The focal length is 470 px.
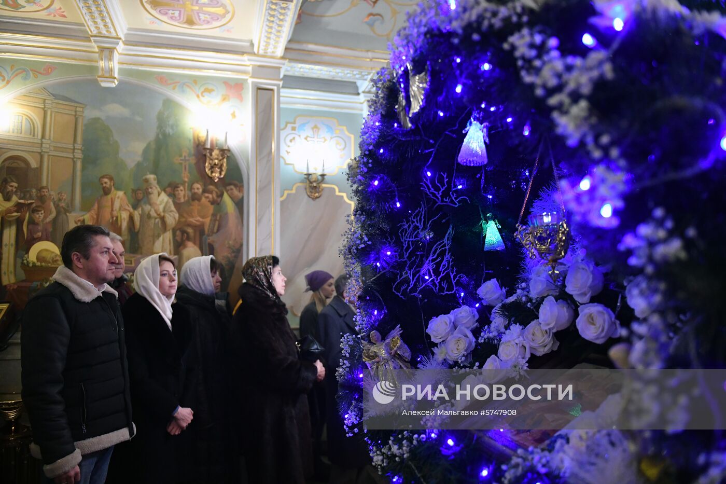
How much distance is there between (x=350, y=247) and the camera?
209 centimetres

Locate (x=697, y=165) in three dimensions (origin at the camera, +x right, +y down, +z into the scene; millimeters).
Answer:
(608, -140, 855)

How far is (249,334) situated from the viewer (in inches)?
118

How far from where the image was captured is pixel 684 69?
2.95 ft

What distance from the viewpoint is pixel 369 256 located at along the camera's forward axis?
6.69 ft

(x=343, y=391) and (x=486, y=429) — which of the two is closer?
(x=486, y=429)

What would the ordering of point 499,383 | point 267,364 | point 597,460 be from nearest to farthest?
point 597,460, point 499,383, point 267,364

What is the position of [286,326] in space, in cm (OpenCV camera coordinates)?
(-51, 57, 316)

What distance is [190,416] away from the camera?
2.70 metres

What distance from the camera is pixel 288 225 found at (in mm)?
5645

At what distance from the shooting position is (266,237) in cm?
480

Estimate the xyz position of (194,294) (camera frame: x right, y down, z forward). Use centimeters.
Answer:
(-115, 36, 319)

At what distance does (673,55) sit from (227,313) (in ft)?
10.3

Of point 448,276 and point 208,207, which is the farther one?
point 208,207

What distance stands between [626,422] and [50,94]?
5.32 m

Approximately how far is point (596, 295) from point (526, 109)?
2.48 feet

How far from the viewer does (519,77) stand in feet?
3.64

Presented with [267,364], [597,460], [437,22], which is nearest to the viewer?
[597,460]

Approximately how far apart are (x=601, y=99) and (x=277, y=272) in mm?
2601

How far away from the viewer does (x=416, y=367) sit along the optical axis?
200cm

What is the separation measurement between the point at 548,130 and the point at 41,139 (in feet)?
16.0

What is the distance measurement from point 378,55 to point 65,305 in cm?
434

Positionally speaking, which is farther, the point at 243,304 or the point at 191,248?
the point at 191,248
